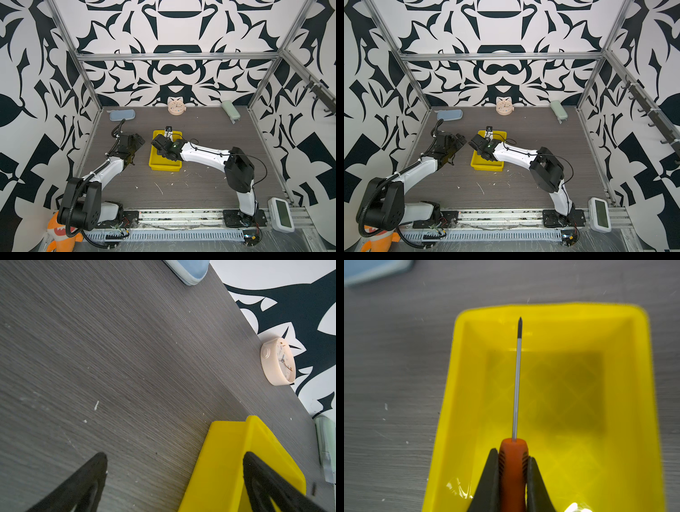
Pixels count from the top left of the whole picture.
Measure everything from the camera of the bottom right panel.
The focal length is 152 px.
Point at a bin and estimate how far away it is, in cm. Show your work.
Location: (640, 405)
Endpoints: (442, 407), (656, 407)
Apparent size = 656 - 442 = 214 px
True size ≈ 17.3 cm
Depth = focal length · true size / apparent size = 152 · 17.3 / 214 = 12.3 cm
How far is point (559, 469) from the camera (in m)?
0.175
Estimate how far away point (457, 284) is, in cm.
26.6
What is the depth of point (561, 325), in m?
0.148
